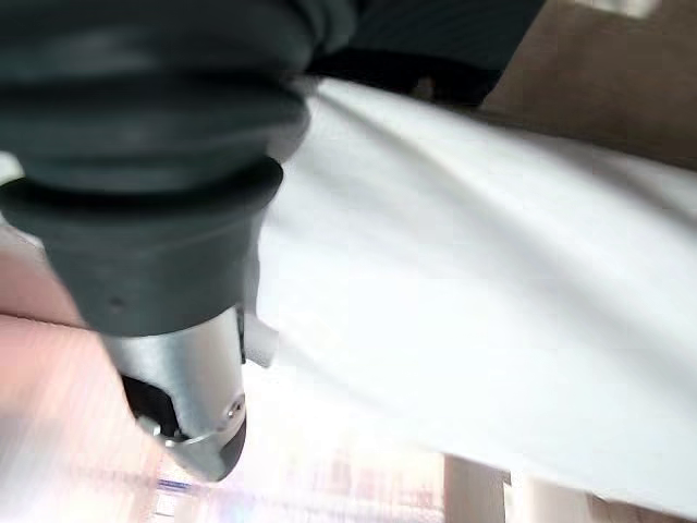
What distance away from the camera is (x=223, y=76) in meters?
0.13
